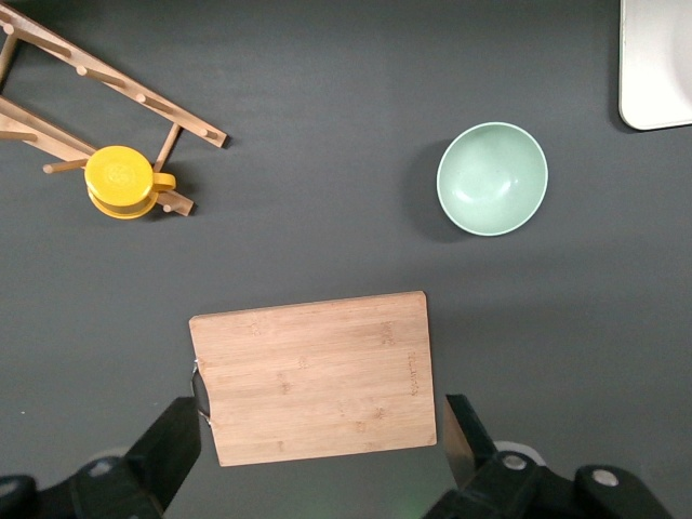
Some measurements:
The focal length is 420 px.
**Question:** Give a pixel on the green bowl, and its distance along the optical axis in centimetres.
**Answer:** x=493, y=178, 54.4 centimetres

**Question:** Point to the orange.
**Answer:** orange not visible

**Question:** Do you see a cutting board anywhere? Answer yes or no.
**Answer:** yes

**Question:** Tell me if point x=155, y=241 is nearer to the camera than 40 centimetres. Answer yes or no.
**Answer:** no

